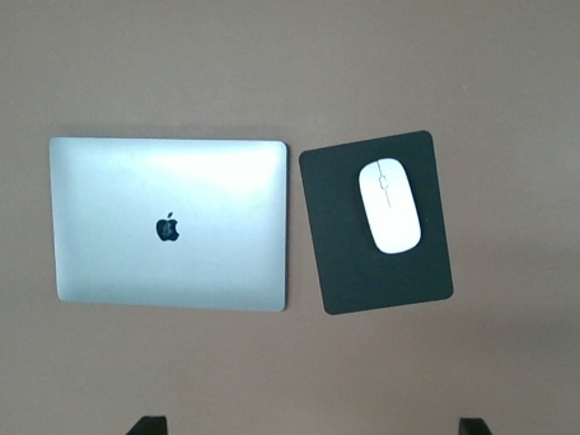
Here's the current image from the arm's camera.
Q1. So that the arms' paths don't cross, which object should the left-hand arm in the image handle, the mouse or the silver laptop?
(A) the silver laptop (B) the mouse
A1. A

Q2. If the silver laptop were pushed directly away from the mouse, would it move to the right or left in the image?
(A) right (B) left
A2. B

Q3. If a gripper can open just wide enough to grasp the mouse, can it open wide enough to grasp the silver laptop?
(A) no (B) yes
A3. A

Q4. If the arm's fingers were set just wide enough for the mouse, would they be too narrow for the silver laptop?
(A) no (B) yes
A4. B

